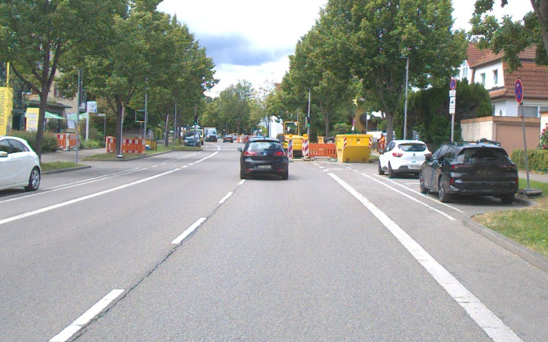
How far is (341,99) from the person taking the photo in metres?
71.6

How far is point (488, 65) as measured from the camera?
2012 inches

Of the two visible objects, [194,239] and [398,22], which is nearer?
[194,239]

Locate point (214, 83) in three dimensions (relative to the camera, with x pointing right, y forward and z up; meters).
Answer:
(-5.58, 63.99, 7.87)

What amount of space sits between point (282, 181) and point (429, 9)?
19.7 meters

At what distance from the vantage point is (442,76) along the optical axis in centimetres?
4144

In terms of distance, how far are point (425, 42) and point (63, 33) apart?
22.4m

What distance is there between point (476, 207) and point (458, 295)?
895 centimetres

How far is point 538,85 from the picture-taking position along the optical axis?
47.2 meters

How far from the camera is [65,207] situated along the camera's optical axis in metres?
14.7

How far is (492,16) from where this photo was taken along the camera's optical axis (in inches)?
779

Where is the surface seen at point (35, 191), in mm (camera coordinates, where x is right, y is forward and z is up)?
(-6342, 18614, -505)

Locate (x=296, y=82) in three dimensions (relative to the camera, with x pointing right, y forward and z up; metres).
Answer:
(2.32, 70.80, 8.80)

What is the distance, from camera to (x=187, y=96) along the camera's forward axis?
67.4 m

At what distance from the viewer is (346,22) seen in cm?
4098

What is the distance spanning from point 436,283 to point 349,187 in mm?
13966

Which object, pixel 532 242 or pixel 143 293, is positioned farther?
pixel 532 242

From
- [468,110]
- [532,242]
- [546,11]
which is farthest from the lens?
[468,110]

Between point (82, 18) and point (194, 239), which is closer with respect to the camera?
point (194, 239)

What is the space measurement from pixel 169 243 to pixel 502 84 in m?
42.9

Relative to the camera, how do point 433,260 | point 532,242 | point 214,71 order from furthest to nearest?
1. point 214,71
2. point 532,242
3. point 433,260

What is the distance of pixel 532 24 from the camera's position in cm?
1823

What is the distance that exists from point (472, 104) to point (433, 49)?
14.4 ft
